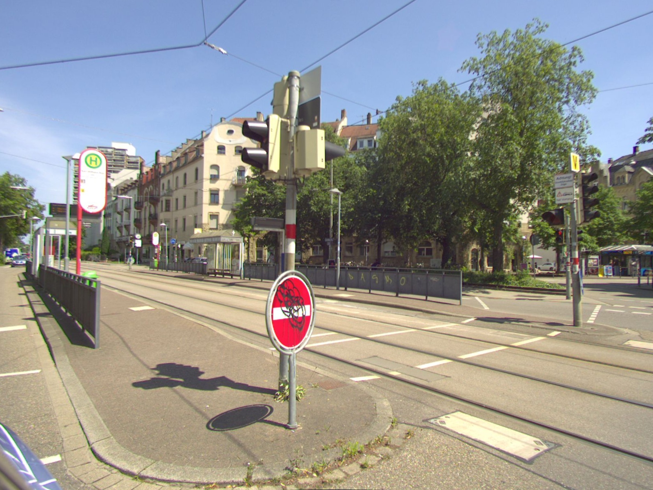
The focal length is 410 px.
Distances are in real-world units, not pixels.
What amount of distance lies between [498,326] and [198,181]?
5573 centimetres

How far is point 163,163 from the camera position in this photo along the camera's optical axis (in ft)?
254

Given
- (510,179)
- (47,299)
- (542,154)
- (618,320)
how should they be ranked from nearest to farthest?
(618,320)
(47,299)
(510,179)
(542,154)

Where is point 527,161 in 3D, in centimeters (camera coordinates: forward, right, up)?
(1857, 931, 375)

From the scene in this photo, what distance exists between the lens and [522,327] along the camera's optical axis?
9.48 meters

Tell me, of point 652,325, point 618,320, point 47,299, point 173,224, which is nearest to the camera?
point 652,325

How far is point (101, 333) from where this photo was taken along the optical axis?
9.05 m

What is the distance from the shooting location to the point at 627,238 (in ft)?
149

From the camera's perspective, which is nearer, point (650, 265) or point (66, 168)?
point (66, 168)

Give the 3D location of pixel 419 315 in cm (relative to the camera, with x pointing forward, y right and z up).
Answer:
(1131, 260, -190)

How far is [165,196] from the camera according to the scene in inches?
2712

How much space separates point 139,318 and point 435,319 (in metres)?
7.50

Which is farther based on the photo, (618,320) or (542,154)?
(542,154)

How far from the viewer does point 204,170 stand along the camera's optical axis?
190 ft

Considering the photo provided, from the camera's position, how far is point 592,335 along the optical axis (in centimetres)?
849

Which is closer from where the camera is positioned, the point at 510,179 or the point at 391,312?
the point at 391,312

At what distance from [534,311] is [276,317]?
29.3ft

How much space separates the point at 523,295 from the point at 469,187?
18.9 ft

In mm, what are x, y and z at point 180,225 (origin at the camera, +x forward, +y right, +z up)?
(65250, -23174, 3050)

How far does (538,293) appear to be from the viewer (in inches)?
727

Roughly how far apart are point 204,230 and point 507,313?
165 ft

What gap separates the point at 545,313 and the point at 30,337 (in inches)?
555

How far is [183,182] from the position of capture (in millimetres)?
65093
